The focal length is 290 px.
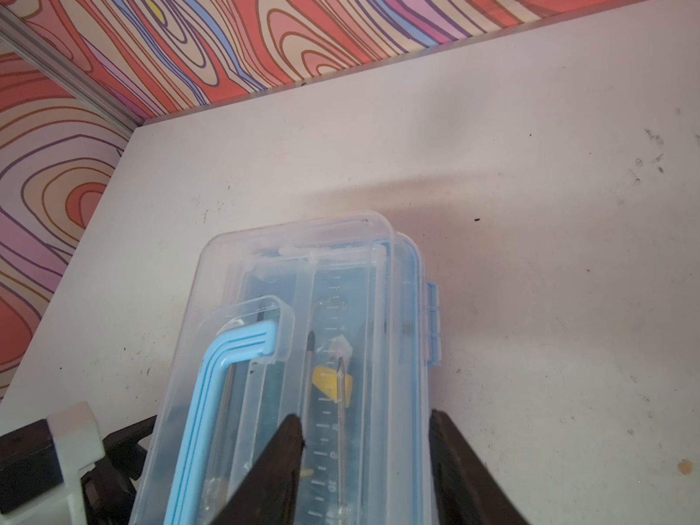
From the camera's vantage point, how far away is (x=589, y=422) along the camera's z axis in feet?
0.619

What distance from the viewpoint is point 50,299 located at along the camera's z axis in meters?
0.571

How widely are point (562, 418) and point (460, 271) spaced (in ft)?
0.399

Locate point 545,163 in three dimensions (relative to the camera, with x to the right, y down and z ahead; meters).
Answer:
(0.179, -0.085, 0.261)

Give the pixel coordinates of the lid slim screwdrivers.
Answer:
[309,377]

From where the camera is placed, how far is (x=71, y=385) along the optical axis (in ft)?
1.372

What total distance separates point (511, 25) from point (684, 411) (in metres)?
0.401

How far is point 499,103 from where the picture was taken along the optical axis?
304mm

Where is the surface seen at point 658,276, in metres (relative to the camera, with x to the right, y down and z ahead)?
(0.219, 0.009, 0.201)

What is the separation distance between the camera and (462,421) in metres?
0.217

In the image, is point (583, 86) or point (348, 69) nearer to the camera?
point (583, 86)

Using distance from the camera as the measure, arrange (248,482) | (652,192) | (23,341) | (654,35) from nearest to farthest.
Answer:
(248,482), (652,192), (654,35), (23,341)

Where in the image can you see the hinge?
(432, 323)

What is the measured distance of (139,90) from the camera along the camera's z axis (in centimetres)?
59.3

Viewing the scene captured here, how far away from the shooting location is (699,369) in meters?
0.176

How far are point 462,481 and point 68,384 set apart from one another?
0.560 m

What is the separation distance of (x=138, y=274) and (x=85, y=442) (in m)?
0.302

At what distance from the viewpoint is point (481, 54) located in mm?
337

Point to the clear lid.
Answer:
(275, 272)

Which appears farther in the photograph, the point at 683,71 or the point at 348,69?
the point at 348,69
